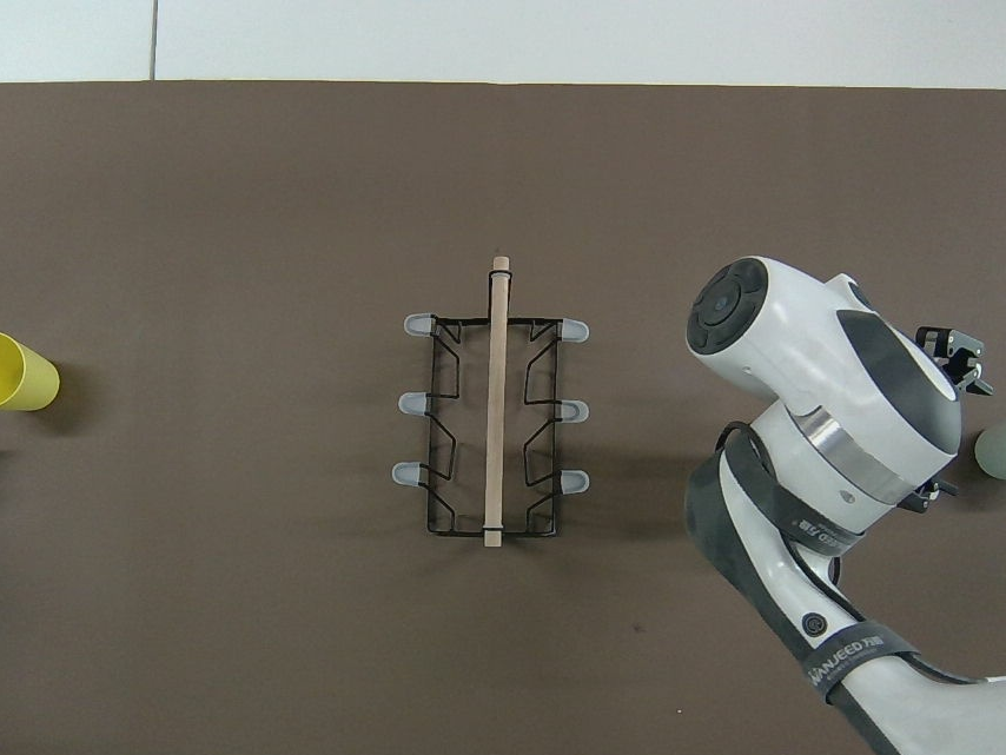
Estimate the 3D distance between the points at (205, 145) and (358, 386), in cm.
32.1
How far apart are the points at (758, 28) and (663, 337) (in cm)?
37.5
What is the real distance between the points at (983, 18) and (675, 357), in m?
0.532
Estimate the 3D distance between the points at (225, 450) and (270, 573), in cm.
13.7
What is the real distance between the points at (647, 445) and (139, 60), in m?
0.708
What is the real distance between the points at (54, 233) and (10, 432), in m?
0.221
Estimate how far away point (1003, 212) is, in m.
0.885
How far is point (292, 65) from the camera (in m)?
0.906
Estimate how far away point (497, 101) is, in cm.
89.6
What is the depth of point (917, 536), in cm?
84.4
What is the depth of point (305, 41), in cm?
91.4
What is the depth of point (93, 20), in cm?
91.2
